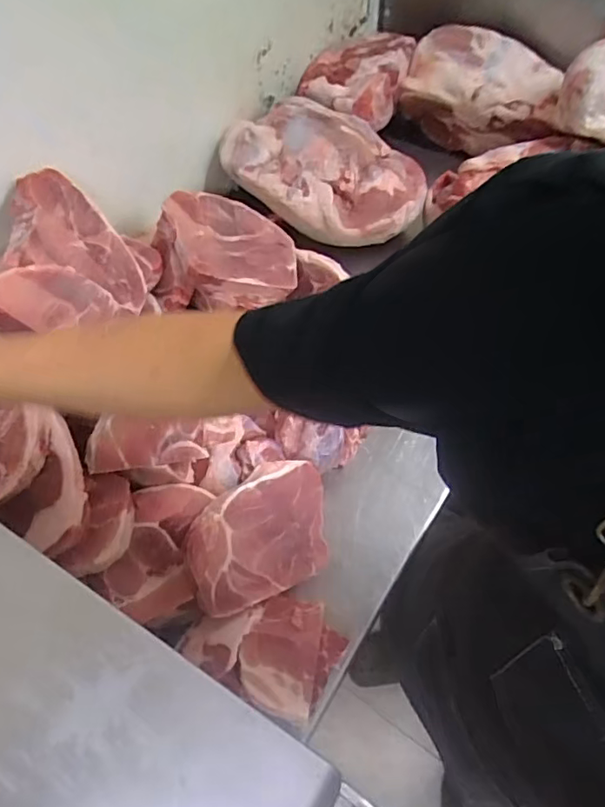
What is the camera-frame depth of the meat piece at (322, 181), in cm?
89.7
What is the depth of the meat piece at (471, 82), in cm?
99.4
